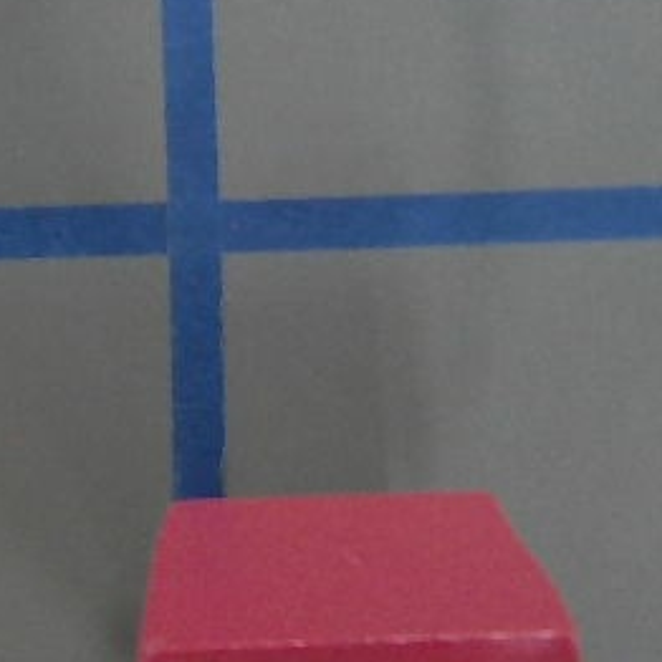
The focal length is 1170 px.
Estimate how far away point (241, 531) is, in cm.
16.5
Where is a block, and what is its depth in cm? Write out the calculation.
Pixel: (337, 640)
Endpoints: (142, 641), (577, 641)
Size in pixels = 577 − 142 = 435 px
True size ≈ 5.0 cm
Distance = focal length × true size ÷ size in pixels = 1170 × 5.0 ÷ 435 = 13.4 cm
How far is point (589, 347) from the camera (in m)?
0.219
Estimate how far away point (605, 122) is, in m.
0.223
